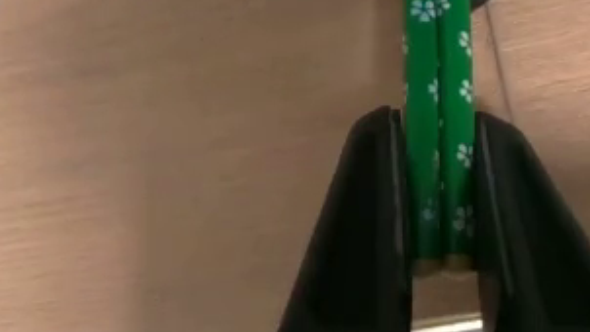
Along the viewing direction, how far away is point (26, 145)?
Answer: 18.9 cm.
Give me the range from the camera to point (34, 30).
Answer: 19.3 cm.
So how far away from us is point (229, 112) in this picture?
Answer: 17.7 cm.
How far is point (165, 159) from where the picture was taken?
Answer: 17.9 cm.
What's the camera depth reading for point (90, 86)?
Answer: 18.8 cm.
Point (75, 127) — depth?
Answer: 18.7 cm.
